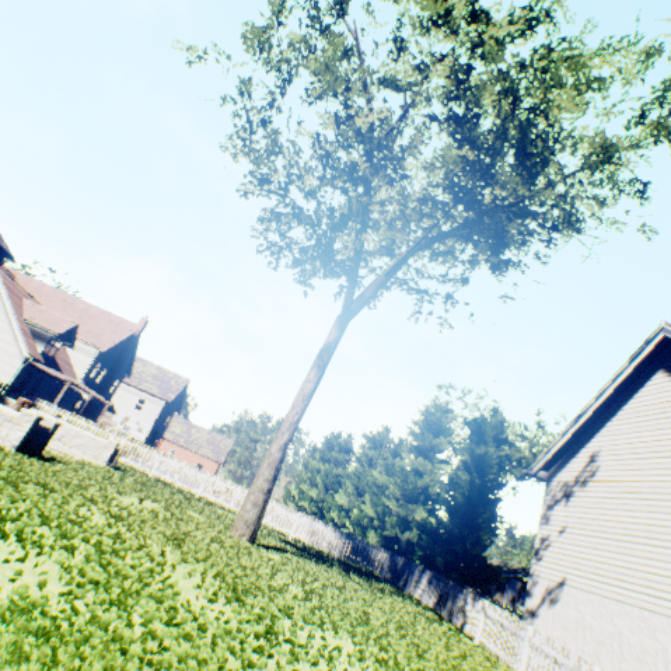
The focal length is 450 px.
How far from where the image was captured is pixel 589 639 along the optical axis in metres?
12.9

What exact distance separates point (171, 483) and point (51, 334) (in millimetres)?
14215

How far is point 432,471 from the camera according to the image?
34.5 metres

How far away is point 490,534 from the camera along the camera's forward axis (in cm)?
2720

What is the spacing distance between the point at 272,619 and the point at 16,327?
2942 centimetres

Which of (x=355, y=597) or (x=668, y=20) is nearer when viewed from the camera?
(x=355, y=597)

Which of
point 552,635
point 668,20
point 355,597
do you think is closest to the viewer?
point 355,597

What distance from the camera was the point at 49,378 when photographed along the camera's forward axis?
1266 inches

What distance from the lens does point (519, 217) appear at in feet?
61.9

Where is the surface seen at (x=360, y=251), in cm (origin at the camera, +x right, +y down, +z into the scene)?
(93, -329, 1720)

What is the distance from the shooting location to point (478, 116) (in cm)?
1481

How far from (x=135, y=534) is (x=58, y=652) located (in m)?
4.37

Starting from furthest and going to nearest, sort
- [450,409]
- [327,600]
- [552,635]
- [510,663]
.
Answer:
[450,409], [552,635], [510,663], [327,600]

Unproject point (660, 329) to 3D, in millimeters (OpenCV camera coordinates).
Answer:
(9835, -220, 14086)

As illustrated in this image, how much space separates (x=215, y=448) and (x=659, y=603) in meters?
71.9

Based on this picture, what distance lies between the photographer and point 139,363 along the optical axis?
198 ft

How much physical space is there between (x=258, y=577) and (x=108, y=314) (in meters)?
41.7

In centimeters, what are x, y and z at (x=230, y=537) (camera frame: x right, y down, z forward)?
(-314, 591, 1343)

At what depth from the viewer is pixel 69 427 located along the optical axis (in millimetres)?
20247

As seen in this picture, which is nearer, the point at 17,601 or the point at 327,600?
the point at 17,601

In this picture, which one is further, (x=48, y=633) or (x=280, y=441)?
(x=280, y=441)

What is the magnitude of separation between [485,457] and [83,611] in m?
27.4

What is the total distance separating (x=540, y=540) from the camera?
1622 cm
